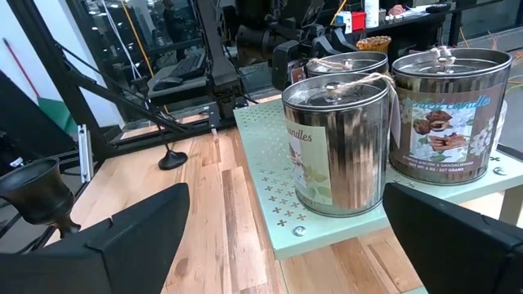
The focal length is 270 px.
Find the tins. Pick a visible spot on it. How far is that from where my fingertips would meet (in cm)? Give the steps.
Where the fingertips would meet: at (292, 194), depth ≈ 10.9 cm
Tins: at (339, 142), depth ≈ 17.1 cm
Forward = object depth - fingertip depth = 17.1 - 10.9 = 6.2 cm
Right of the fingertips ≈ 3.6 cm
Down from the fingertips ≈ -2.3 cm
Distance = sqrt(forward^2 + right^2 + down^2) = sqrt(6.2^2 + 3.6^2 + (-2.3)^2) = 7.5 cm
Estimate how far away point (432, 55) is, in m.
0.216
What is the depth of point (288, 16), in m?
0.346
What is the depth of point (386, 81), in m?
0.174
